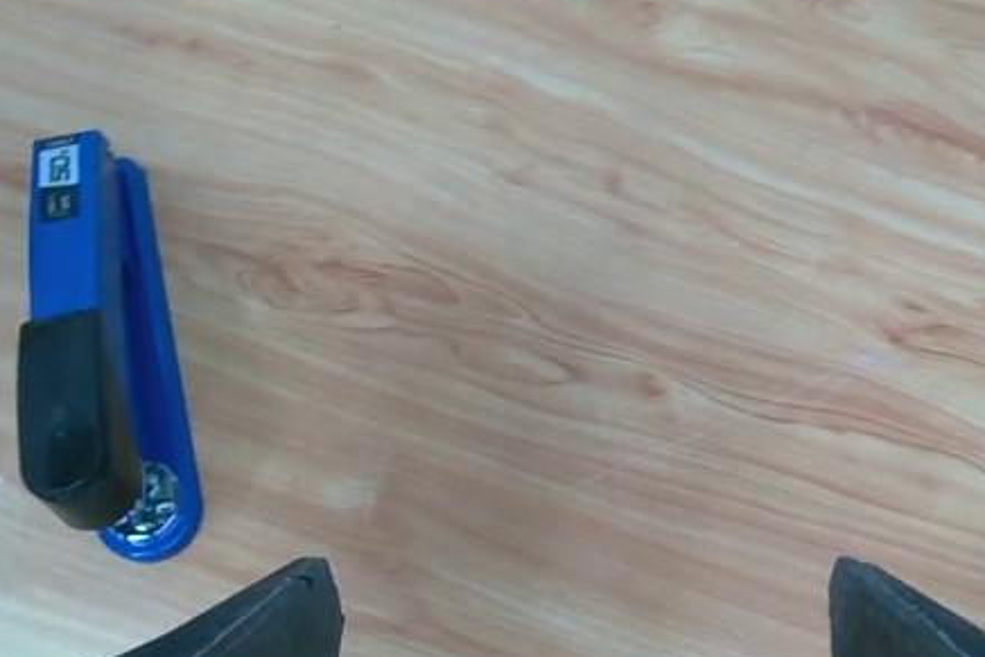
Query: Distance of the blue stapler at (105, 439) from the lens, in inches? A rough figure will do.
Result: 11in
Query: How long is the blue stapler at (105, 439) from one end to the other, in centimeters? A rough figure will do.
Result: 15cm
